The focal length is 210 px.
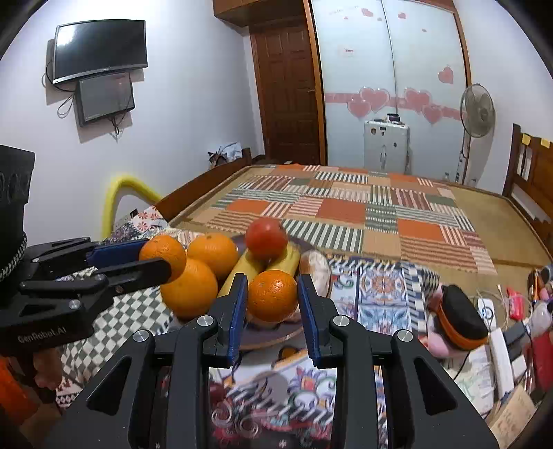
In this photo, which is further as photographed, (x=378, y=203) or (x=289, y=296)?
(x=378, y=203)

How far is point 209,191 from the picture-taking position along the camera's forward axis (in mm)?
1092

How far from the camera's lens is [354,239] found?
0.631 m

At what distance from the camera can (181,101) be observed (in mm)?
1475

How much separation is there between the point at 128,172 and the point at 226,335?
4.962 feet

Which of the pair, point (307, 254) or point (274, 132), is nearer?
point (307, 254)

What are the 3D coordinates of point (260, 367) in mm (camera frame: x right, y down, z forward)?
(-10, 132, 174)

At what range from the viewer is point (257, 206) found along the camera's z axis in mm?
900

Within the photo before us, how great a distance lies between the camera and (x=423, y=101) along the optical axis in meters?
1.286

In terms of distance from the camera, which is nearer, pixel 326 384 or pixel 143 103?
pixel 326 384

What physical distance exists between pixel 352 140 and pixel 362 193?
1.212 m

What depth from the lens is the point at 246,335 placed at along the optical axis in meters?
0.191

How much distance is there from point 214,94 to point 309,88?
113.3cm

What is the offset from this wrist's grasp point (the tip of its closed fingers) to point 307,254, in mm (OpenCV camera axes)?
(45, -5, 136)

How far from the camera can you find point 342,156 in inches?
76.57

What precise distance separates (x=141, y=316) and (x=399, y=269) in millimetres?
361

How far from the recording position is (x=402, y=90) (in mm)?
1334

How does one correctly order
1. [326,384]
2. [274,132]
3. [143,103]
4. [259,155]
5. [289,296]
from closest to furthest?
[289,296] → [326,384] → [143,103] → [274,132] → [259,155]

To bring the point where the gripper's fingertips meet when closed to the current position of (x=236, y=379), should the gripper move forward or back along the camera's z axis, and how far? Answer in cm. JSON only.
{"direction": "forward", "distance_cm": 3.3}

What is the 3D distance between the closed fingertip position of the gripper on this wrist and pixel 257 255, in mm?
114

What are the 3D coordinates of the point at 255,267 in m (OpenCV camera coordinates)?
(-0.016, 0.043, 0.241)

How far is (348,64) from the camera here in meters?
1.423

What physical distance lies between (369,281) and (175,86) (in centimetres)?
191.2

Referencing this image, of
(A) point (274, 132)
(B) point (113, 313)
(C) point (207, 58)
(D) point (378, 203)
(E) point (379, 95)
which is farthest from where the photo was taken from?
(A) point (274, 132)

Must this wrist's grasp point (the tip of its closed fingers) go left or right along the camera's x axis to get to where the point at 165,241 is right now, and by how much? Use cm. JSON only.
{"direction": "left", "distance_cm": 7.3}

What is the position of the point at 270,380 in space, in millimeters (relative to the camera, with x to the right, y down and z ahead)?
(1, 139, 162)

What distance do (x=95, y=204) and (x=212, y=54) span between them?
1873 millimetres
